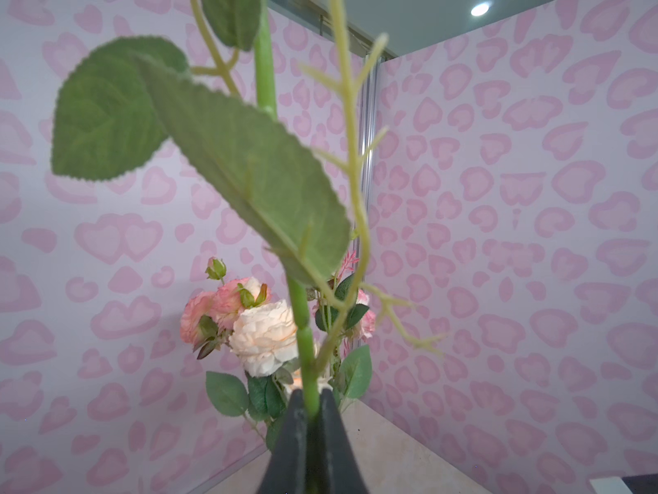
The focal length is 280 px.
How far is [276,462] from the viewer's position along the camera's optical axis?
6.3 cm

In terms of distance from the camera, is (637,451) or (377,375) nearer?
(637,451)

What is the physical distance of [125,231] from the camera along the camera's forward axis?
440 millimetres

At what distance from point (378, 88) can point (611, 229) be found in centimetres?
59.5

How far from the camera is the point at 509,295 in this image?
0.626 metres

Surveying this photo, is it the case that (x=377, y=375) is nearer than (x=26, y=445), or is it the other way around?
(x=26, y=445)

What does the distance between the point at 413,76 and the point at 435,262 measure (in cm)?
45.1

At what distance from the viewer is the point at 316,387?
84mm

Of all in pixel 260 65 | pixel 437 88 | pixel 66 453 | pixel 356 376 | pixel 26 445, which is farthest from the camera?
pixel 437 88

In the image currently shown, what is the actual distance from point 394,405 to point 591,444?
0.427 m

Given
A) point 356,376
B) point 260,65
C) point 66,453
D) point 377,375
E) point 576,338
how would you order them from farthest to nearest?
1. point 377,375
2. point 576,338
3. point 66,453
4. point 356,376
5. point 260,65

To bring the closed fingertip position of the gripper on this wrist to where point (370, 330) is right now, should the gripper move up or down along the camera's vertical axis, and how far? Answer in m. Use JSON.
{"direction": "down", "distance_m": 0.040}

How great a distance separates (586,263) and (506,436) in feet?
1.289

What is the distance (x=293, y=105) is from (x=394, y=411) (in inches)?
33.35

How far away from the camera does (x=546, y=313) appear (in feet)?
1.927

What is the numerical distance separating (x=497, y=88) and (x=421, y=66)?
0.644ft

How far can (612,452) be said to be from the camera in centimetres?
53.7

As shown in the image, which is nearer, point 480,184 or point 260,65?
point 260,65

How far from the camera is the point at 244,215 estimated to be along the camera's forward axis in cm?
6.2

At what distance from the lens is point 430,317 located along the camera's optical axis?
75.0 cm

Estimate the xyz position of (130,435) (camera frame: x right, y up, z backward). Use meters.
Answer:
(-0.361, -0.319, -0.474)

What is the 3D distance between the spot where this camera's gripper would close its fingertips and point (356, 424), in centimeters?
78.9

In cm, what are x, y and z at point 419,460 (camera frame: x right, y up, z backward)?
(21.4, -47.5, -67.6)

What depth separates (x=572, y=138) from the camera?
0.543 meters

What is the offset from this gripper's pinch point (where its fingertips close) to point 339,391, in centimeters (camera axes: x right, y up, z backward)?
(1.8, -9.3, -20.2)

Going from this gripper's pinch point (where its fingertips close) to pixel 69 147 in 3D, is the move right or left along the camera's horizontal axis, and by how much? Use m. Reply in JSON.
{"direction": "left", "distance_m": 0.067}

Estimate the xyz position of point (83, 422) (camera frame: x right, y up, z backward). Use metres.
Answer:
(-0.402, -0.269, -0.423)
